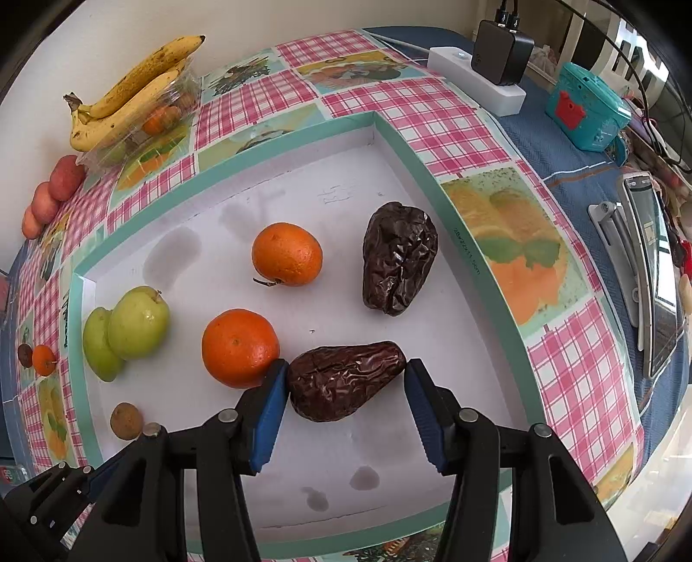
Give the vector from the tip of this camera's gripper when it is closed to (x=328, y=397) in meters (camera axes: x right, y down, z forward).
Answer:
(-0.008, 0.004, -0.029)

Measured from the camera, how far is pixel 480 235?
14.8 cm

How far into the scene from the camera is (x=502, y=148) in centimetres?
16.7

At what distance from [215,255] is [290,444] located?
0.126m

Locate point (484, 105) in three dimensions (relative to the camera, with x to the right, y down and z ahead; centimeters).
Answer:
(13.6, -18.7, 18.1)

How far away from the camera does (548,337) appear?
0.415ft

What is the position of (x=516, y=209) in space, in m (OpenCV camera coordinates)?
(0.120, -0.061, 0.151)

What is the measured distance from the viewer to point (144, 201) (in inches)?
7.19

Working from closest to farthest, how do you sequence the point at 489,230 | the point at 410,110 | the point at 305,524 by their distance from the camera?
1. the point at 305,524
2. the point at 489,230
3. the point at 410,110

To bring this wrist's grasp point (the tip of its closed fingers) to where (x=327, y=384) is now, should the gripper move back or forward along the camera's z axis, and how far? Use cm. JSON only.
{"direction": "back", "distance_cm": 2.8}

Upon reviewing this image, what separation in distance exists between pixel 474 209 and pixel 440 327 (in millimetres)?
84

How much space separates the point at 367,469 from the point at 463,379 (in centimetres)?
6.9

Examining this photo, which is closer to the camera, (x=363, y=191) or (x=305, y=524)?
(x=305, y=524)

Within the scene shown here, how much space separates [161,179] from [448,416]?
273mm

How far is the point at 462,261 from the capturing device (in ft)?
0.425

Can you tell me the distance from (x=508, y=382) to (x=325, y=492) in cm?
11.4

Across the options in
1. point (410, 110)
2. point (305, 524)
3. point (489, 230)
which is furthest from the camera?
point (410, 110)

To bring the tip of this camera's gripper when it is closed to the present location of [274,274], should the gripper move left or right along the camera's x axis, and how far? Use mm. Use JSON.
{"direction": "left", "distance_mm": 35}

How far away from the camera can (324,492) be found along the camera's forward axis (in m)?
0.115

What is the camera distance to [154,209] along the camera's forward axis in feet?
0.497

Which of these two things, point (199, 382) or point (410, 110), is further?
point (410, 110)

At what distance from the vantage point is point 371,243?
0.404 ft

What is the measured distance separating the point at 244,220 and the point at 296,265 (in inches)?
2.90

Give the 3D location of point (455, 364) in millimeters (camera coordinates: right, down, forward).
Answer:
(58, 35, 128)

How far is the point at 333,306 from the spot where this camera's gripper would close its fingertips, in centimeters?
3.5

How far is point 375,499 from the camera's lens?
0.112 m

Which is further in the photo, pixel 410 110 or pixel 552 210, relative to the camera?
pixel 410 110
